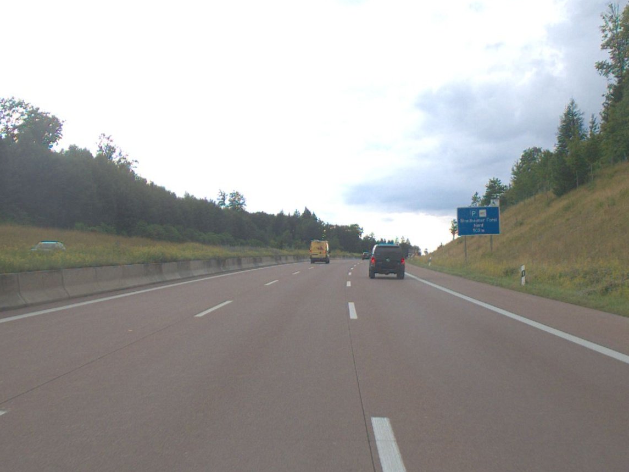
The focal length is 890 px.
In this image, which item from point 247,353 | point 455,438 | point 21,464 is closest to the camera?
point 21,464

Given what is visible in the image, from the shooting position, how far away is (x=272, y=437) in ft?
23.4

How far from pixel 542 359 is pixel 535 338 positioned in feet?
10.00

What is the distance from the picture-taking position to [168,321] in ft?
59.6

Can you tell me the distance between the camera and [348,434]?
728cm

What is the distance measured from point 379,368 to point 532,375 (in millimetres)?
1908

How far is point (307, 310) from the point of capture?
2161 centimetres

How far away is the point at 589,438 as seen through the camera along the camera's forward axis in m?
7.22

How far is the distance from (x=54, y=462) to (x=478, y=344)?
9348 millimetres

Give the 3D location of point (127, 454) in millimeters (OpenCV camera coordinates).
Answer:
(-1378, 1536, 6564)

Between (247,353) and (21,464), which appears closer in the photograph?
(21,464)

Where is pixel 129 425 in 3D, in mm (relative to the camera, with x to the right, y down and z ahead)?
(-1582, 1545, 7632)

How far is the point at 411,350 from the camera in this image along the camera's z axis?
1351 cm

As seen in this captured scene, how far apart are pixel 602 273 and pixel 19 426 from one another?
3176cm

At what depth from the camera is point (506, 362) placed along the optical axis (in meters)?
12.1

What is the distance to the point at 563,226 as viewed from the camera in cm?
6583

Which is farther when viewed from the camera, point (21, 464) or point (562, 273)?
point (562, 273)

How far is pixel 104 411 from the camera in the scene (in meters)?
8.23

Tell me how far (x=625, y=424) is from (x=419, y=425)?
1923mm

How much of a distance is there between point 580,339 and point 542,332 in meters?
1.41

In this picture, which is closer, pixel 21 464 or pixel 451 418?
pixel 21 464

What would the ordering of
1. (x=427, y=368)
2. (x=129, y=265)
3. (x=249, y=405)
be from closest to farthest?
(x=249, y=405) < (x=427, y=368) < (x=129, y=265)

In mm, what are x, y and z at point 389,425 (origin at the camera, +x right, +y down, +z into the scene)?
(651, 1563, 7668)
